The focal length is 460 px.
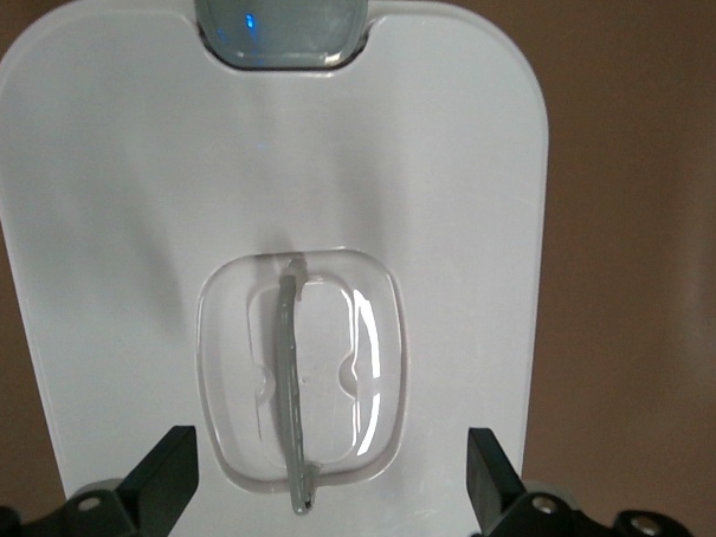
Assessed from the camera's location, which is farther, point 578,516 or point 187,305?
point 187,305

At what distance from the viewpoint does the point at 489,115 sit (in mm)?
195

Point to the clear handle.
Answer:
(292,393)

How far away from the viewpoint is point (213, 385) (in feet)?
0.673

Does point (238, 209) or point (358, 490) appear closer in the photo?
point (238, 209)

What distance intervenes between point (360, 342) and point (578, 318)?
0.272m

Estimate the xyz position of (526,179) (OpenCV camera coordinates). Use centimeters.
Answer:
(7.5, -4.0, 20.5)

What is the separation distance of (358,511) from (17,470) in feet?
0.932

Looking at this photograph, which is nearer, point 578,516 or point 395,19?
point 578,516

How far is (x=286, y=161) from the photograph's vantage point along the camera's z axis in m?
0.186

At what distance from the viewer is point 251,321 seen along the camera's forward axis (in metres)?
0.200

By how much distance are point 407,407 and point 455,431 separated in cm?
3.0

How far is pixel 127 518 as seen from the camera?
98mm

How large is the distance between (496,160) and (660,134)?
10.36 inches

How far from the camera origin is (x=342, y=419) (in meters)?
0.219

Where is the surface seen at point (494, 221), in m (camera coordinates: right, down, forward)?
(0.061, -0.021, 0.207)

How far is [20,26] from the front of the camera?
0.286 metres

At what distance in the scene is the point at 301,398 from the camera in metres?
0.213
